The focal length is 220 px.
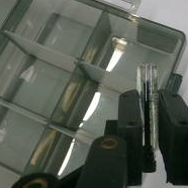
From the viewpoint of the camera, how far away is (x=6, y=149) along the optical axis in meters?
0.20

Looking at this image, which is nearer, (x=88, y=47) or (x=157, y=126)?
(x=157, y=126)

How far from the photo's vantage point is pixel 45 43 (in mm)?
212

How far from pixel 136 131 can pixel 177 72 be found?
0.13m

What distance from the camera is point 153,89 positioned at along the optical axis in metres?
0.09

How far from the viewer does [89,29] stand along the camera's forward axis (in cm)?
20.7

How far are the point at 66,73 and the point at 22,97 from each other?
4.3 centimetres

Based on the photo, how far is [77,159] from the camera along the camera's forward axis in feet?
0.61

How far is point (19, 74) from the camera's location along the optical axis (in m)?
0.21

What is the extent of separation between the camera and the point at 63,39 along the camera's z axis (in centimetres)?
21.0

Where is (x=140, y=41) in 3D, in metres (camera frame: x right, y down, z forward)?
(0.041, -0.046, 0.190)

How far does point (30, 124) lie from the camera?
199 millimetres

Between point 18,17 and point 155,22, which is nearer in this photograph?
point 155,22

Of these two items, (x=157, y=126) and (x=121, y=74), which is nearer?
(x=157, y=126)

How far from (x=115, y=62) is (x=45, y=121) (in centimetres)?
7.7

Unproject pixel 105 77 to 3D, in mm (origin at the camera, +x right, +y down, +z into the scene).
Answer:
(9, -13, 167)

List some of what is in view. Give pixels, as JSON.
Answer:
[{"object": "small clear tube", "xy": [149, 104]}]
